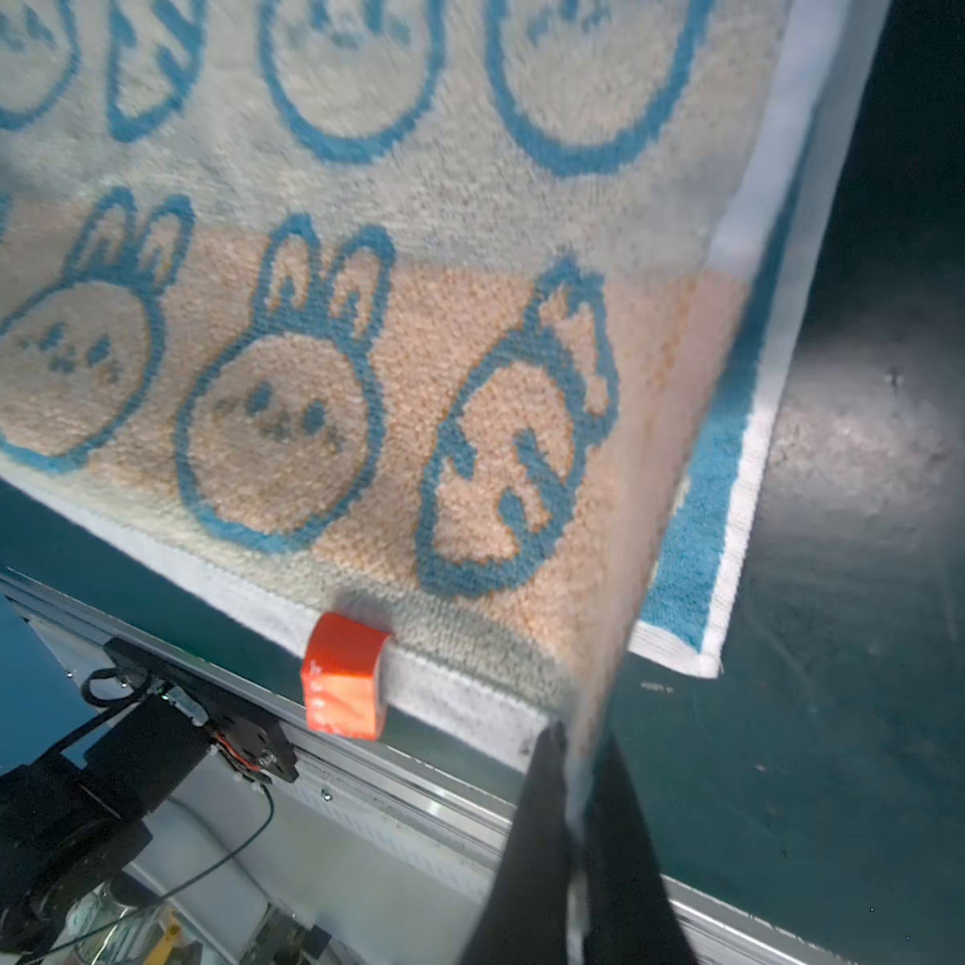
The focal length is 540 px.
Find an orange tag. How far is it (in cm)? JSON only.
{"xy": [342, 691], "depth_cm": 10.5}
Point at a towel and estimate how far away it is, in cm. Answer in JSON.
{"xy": [304, 279], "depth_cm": 11.5}
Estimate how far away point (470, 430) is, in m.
0.107
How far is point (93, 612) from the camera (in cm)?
43.9
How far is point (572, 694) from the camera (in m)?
0.095
